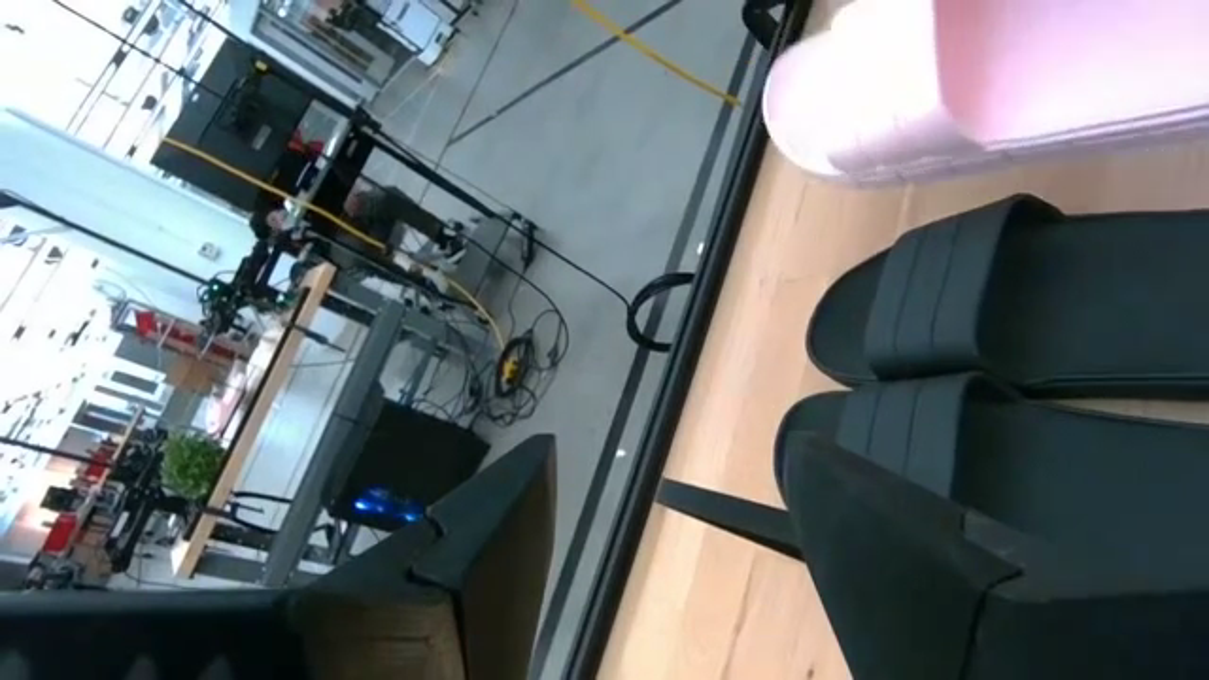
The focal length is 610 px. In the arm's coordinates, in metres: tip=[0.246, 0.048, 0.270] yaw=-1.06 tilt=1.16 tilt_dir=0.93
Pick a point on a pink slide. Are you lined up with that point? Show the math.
Pink slide: at (941, 87)
Where the gripper would land if it went straight down: (1065, 661)
Offset right in the picture ≈ 0.067 m (measured in the arm's xy plane; from this camera angle, the point appears left of the landing spot)
Offset up in the picture ≈ 0.212 m
Picture right, in the arm's axes = (cos(yaw), sin(yaw)) = (cos(-1.06), sin(-1.06)) = (0.489, -0.872)
Picture up, in the arm's axes = (-sin(yaw), cos(yaw)) = (0.872, 0.489)
Move = offset right × picture right + offset up × picture up = 0.067 × (0.489, -0.872) + 0.212 × (0.872, 0.489) = (0.218, 0.045) m
Goal = tip + move = (0.246, 0.048) + (0.218, 0.045) = (0.464, 0.093) m
Length of the move = √(0.218² + 0.045²) = 0.223 m
Lined up (within 0.02 m)? 0.223 ≥ 0.02, so no
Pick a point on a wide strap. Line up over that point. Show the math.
Wide strap: at (920, 329)
Where the gripper would land if it went straight down: (1065, 661)
Offset right in the picture ≈ 0.012 m (measured in the arm's xy plane; from this camera angle, the point appears left of the landing spot)
Offset up in the picture ≈ 0.131 m
Picture right, in the arm's axes = (cos(yaw), sin(yaw)) = (cos(-1.06), sin(-1.06)) = (0.489, -0.872)
Picture up, in the arm's axes = (-sin(yaw), cos(yaw)) = (0.872, 0.489)
Move = offset right × picture right + offset up × picture up = 0.012 × (0.489, -0.872) + 0.131 × (0.872, 0.489) = (0.120, 0.054) m
Goal = tip + move = (0.246, 0.048) + (0.120, 0.054) = (0.366, 0.102) m
Length of the move = √(0.120² + 0.054²) = 0.132 m
Lined up before the move (within 0.02 m)? 0.132 ≥ 0.02, so no
